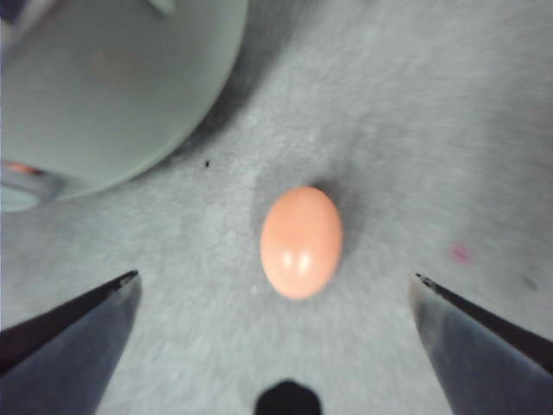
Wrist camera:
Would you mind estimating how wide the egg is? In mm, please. 43
